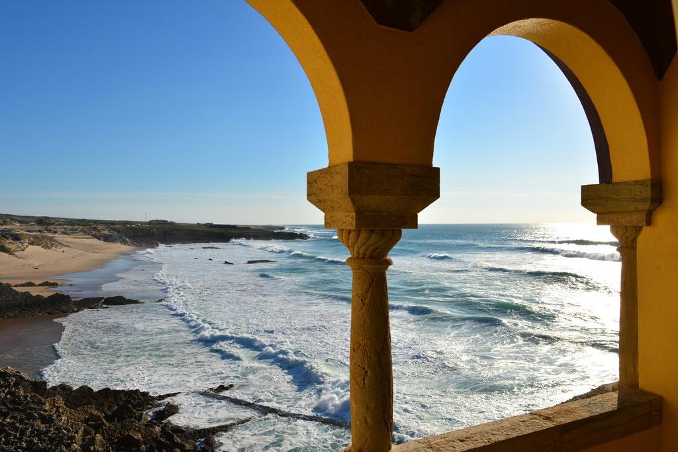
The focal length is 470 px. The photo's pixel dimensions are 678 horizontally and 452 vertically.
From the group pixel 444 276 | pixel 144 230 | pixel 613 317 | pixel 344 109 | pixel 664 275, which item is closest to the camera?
pixel 344 109

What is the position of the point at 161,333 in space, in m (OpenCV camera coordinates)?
(-4.53, 2.74, 11.93)

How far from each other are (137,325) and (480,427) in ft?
38.8

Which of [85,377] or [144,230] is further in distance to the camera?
[144,230]

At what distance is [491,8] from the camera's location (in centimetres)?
285

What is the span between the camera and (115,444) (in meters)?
5.73

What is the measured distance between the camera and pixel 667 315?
3.51 meters

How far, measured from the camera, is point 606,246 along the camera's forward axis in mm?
45875

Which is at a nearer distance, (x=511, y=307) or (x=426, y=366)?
(x=426, y=366)

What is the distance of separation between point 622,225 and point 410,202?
2193mm

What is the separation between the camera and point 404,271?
96.4 feet

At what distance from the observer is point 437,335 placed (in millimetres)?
13195

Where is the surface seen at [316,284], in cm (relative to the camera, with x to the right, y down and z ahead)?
(-116, 298, 2383)

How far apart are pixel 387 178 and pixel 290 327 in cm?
1158

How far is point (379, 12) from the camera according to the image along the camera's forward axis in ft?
8.21

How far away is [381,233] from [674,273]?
2.43m

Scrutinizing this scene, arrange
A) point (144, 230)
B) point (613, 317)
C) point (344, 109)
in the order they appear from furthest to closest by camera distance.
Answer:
point (144, 230) → point (613, 317) → point (344, 109)

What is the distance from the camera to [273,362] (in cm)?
1007

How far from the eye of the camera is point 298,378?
912 centimetres

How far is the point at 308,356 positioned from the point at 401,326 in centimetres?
472

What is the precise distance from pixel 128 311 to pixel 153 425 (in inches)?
356

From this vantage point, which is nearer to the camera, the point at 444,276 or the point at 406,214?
the point at 406,214

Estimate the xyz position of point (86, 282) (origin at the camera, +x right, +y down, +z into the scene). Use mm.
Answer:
(-11380, 2521, 21078)
